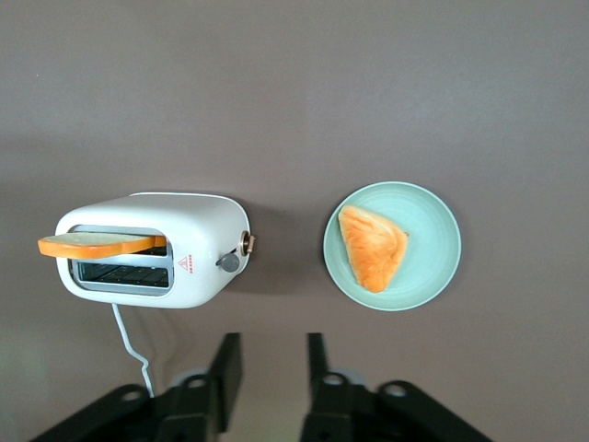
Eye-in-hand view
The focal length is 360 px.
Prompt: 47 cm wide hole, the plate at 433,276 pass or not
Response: Yes.

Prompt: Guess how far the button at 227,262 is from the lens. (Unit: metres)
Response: It's roughly 0.440 m from the lens.

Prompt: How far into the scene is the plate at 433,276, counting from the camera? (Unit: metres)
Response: Depth: 0.534 m.

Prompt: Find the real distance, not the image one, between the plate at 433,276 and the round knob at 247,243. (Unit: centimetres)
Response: roughly 28.6 cm

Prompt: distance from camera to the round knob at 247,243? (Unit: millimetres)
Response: I'd say 541 mm.

